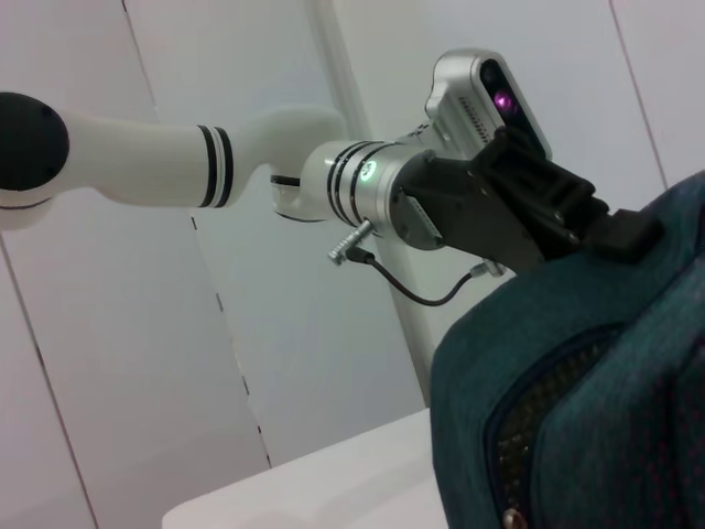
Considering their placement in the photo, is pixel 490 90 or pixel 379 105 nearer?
pixel 490 90

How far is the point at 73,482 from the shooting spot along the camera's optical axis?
1.41m

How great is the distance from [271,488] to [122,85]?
3.556 ft

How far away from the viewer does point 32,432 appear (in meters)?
1.40

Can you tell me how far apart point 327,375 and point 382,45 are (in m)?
0.72

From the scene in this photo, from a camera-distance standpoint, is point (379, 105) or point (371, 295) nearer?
point (379, 105)

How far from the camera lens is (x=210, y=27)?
4.743 ft

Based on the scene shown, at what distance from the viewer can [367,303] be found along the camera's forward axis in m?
1.49

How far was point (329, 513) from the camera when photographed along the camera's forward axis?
582 mm

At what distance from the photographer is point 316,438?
4.971 feet

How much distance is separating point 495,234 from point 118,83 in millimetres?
1315

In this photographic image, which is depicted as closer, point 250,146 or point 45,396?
point 250,146

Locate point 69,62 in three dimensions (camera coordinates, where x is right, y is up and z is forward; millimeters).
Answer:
(-615, 434, 1429)

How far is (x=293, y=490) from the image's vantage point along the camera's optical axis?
0.65 m

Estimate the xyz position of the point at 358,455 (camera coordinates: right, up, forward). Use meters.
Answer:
(-0.001, -0.198, 0.700)

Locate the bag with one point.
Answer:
(573, 376)

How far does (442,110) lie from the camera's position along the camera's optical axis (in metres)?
0.40

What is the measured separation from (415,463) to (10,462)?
3.563 feet
